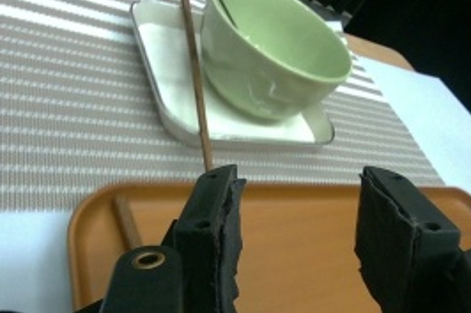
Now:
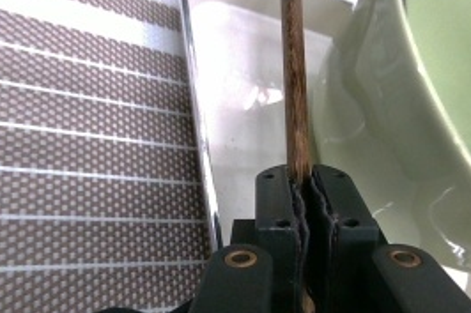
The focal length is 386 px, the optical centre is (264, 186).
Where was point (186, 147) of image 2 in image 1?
[142, 76]
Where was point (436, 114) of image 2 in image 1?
[226, 22]
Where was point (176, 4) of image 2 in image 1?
[130, 25]
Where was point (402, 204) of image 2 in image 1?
[236, 72]
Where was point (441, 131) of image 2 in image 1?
[229, 28]
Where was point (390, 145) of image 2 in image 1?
[221, 45]
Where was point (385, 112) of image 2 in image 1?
[215, 32]
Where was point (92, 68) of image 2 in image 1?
[95, 46]
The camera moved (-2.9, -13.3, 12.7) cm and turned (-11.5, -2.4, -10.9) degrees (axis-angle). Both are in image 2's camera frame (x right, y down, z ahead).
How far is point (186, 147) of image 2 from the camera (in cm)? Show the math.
Same point in image 1: (142, 76)
Lens distortion: small
With the camera's turn undone = (142, 76) rotated by (11.5, 2.4, 10.9) degrees = (182, -34)
Parallax in y = -34 - 147 = -181 px
Pixels from centre = -34 - 186 = -220 px
Depth = (focal length * move down - pixels from centre * move ahead) / parallax = (386 * (-13.3) - (-220) * 12.7) / (-181) = (-5133.8 - (-2794)) / (-181) = -2339.8 / (-181) = 12.9 cm
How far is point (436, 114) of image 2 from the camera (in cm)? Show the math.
Same point in image 1: (226, 22)
Lens distortion: small
With the camera's turn undone = (226, 22) rotated by (11.5, 2.4, 10.9) degrees = (282, -82)
Parallax in y = -82 - 114 = -196 px
Pixels from centre = -82 - 186 = -268 px
Depth = (focal length * move down - pixels from centre * move ahead) / parallax = (386 * (-13.3) - (-268) * 12.7) / (-196) = (-5133.8 - (-3403.6)) / (-196) = -1730.2 / (-196) = 8.8 cm
